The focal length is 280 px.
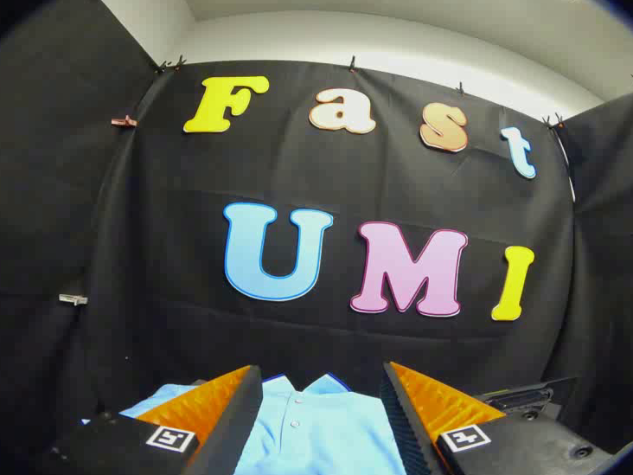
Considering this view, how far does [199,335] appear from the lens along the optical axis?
2.444 ft

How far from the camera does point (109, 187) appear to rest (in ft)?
2.251

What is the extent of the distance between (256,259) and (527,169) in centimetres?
111.1

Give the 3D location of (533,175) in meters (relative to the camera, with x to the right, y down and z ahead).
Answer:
(0.892, -0.306, 0.857)

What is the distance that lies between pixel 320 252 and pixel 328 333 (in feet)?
0.888

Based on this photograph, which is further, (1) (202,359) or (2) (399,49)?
(2) (399,49)

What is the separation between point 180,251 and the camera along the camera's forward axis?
774 mm

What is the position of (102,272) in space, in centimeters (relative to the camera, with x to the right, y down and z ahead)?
(-67.2, 12.0, 67.0)

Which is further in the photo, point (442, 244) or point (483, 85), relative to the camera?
point (483, 85)

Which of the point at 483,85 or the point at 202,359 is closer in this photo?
the point at 202,359

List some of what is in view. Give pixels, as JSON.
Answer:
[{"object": "light blue polo shirt", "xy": [310, 464]}]

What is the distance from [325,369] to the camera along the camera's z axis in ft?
2.402

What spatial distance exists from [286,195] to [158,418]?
779mm

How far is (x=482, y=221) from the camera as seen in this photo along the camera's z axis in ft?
2.679

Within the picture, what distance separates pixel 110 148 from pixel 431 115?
113.9cm

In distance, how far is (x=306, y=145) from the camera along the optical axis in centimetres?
84.6

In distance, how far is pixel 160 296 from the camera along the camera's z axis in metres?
0.755

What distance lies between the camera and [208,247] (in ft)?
2.562
